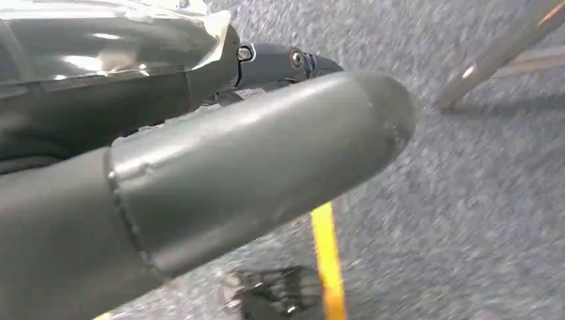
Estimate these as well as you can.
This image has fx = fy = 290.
| the spot at <476, 227> to the spot at <390, 59> straight line (centimetres) | 26 |
| distance from camera to the spot at <417, 221> (centimetres) | 40 |
| real distance the spot at <286, 238> to the spot at <456, 231> (centimetres) | 24 |
| camera-to-spot at <444, 21> distance (centimetres) | 41 |
| Distance (the spot at <420, 294>, the spot at <417, 221>) (centimetres) | 10 |
| the spot at <456, 231> distance from viewpoint (centimetres) | 39 |
| the spot at <420, 294> depth estimate (centimetres) | 39 |
| camera range to the spot at <390, 59> (centimetres) | 41 |
